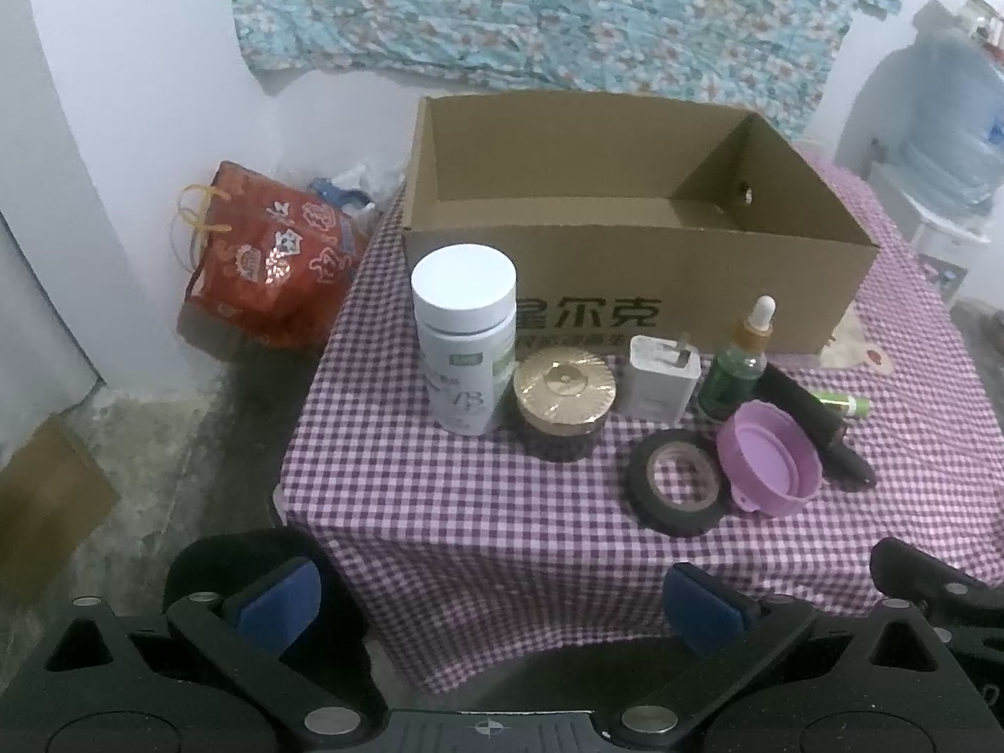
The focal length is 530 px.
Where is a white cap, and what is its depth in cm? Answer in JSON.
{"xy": [463, 286], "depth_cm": 23.4}
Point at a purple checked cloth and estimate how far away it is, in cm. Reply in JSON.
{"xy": [480, 554], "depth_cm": 27.2}
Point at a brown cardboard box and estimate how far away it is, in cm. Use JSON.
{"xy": [587, 205], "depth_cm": 44.0}
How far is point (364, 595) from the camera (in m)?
0.32
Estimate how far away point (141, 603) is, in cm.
70.3
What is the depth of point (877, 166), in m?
0.84
